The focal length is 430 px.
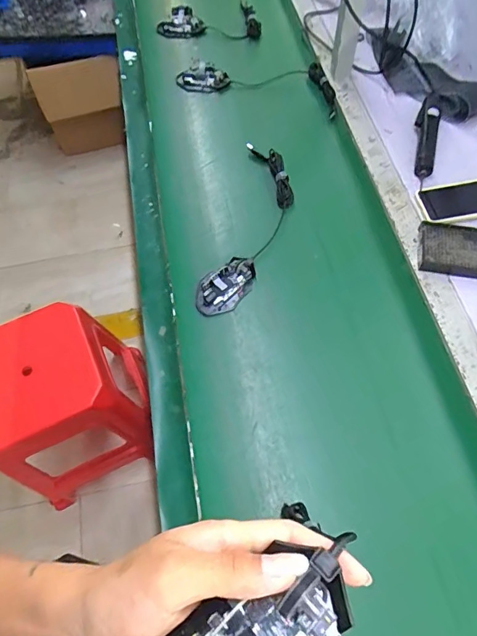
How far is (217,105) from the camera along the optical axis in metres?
0.90

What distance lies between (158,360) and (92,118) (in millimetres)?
1387

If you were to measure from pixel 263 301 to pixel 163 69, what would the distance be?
635 mm

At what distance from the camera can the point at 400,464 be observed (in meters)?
0.54

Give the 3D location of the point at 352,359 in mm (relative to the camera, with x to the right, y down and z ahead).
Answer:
(161, 59, 599)

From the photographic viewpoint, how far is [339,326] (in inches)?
24.87

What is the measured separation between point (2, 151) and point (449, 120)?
65.89 inches

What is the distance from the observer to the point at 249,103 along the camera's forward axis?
0.88 metres

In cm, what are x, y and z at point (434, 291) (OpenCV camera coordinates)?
(31.4, -4.2, 68.4)

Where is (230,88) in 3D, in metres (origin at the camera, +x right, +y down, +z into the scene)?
(-0.016, -0.492, 0.912)

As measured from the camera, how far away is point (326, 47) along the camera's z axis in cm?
101.9

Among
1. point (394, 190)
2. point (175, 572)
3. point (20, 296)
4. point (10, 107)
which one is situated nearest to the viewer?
point (175, 572)

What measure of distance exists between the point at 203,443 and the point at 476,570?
35.7cm

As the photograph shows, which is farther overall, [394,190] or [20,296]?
[20,296]

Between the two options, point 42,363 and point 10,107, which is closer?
point 42,363

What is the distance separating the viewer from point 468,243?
71.1cm

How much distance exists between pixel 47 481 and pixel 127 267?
806 mm

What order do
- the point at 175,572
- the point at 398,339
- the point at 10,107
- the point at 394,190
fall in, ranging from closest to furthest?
the point at 175,572, the point at 398,339, the point at 394,190, the point at 10,107

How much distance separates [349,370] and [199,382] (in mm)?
218

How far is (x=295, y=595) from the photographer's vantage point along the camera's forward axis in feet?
0.66

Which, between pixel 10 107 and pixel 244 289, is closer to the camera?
pixel 244 289

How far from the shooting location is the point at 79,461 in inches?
43.65

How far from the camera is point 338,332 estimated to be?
2.060 feet
